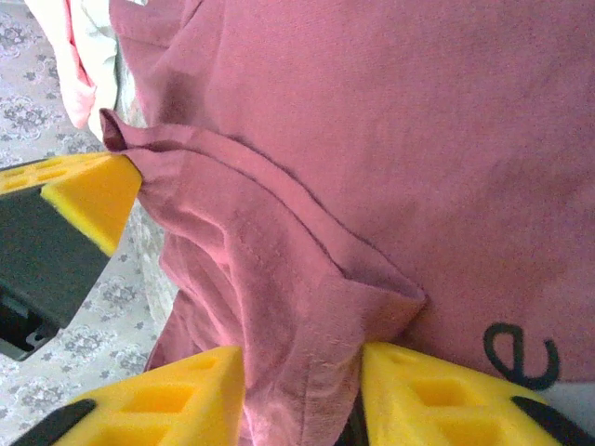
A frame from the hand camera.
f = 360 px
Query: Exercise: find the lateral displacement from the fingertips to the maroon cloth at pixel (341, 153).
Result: Right by 1.1 cm
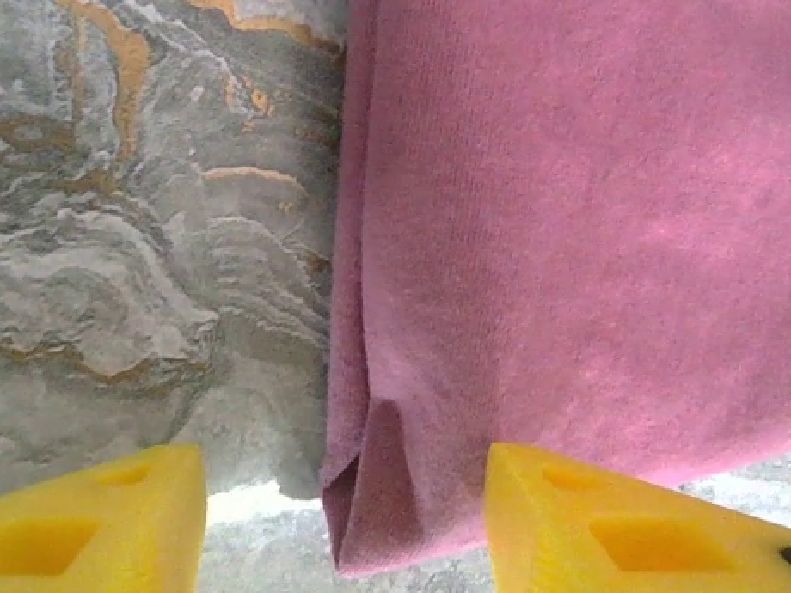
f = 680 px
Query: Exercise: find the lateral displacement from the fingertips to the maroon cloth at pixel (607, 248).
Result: Right by 4.5 cm
